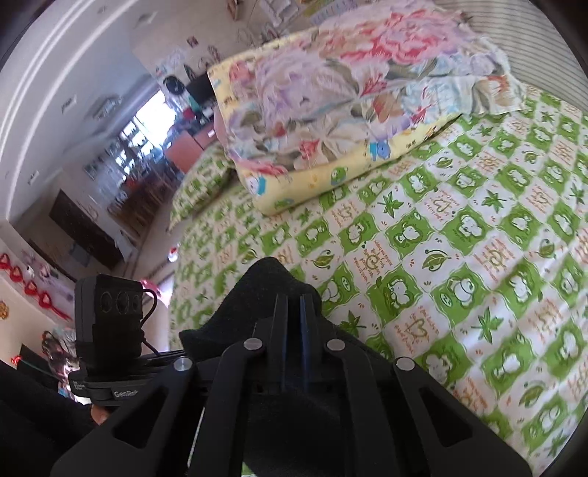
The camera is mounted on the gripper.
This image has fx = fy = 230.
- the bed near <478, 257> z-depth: 14.5 cm
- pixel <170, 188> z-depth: 354.7 cm
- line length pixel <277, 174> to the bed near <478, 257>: 23.1 cm
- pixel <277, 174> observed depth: 26.1 cm
